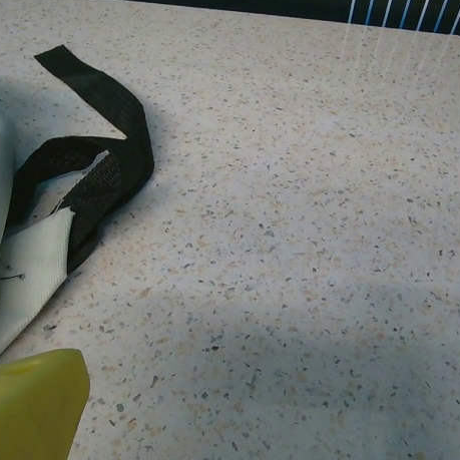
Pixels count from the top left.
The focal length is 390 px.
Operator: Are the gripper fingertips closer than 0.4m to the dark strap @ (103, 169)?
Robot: Yes
